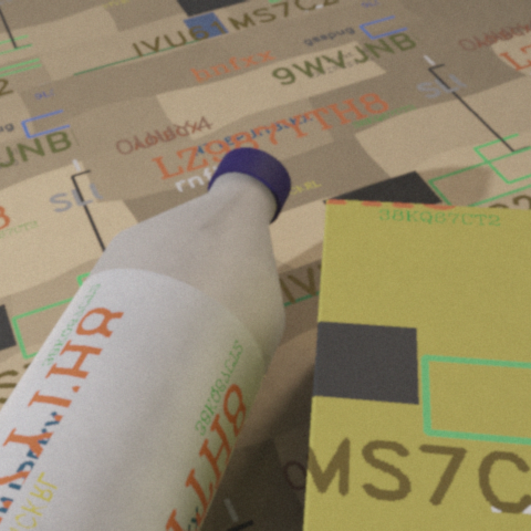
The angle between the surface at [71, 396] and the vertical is 82°.
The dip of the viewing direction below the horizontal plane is 48°.
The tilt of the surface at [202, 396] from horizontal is 50°.
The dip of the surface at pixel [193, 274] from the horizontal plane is 18°.
